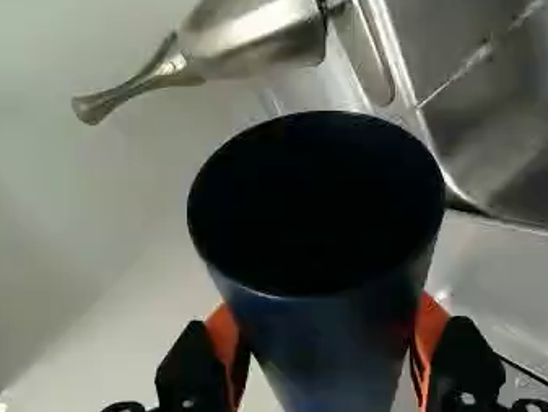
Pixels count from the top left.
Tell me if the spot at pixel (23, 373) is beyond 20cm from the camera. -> yep
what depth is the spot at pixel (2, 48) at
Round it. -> 41cm
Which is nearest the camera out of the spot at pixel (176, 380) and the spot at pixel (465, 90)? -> the spot at pixel (176, 380)
